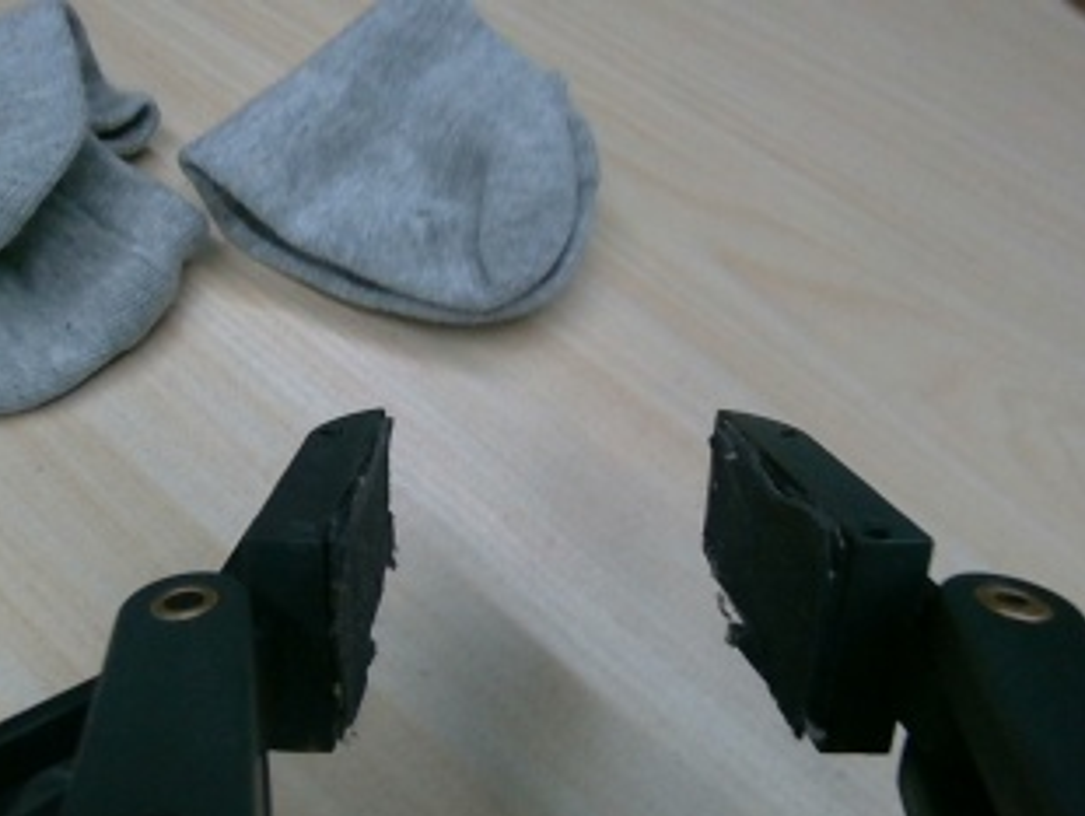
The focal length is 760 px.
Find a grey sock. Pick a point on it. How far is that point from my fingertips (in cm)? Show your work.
Where the fingertips would meet: at (545, 464), depth: about 11.2 cm
Grey sock: at (397, 180), depth: about 17.2 cm
Ahead = object depth - fingertip depth = 17.2 - 11.2 = 6.0 cm
Right of the fingertips: about -2.9 cm
Down from the fingertips: about -6.1 cm
Straight-line distance = sqrt(ahead^2 + right^2 + down^2) = sqrt(6.0^2 + (-2.9)^2 + (-6.1)^2) = 9.0 cm
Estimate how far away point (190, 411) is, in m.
0.145
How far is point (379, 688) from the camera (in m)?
0.124
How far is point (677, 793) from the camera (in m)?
0.123
